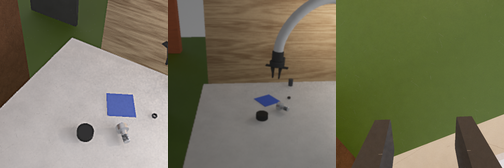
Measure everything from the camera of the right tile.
The additional distance from the camera to point 343,105, beyond point 343,28, is fourteen centimetres.
Point 348,140 appears at a camera distance of ninety-three centimetres.
Of point 444,117 and point 400,11, the one nearer the lens is point 400,11.
The camera is separated from point 386,63 by seventy-six centimetres.
The Euclidean distance from point 343,105 to point 400,11 measures forty-three centimetres.
